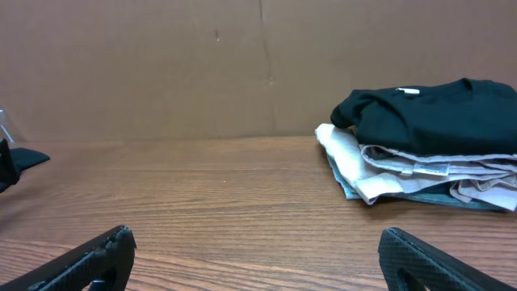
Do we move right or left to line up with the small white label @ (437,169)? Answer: right
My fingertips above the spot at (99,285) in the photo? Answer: yes
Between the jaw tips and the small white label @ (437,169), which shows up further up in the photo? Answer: the small white label @ (437,169)
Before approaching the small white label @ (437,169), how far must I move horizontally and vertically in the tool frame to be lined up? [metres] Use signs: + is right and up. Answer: 0.220, -0.089
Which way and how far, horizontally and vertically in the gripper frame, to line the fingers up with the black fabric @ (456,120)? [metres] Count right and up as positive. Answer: 0.241, -0.032
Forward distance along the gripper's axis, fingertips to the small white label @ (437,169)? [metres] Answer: 0.206
